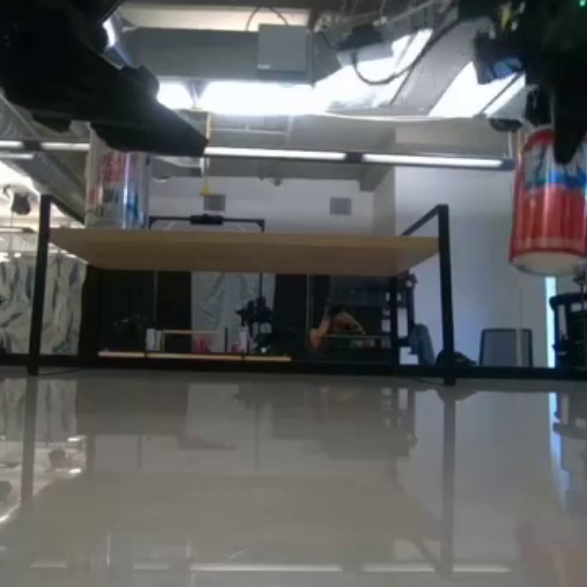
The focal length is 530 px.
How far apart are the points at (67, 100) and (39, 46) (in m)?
0.028
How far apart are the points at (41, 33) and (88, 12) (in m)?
0.085
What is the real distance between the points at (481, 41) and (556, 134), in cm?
11.0
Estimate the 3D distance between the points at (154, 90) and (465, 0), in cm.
33.4
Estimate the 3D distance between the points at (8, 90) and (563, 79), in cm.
41.5
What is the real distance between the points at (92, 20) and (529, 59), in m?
0.387
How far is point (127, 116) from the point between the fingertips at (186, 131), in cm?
4.3
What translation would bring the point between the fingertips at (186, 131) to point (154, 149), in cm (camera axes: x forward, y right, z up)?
4.3, -2.7, 0.1
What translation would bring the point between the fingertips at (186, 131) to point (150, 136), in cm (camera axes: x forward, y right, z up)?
4.1, -2.9, 0.9
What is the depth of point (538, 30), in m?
0.457
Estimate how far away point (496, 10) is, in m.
0.459
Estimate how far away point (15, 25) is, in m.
0.263
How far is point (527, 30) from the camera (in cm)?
45.9
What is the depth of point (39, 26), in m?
0.262
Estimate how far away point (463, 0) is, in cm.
50.6
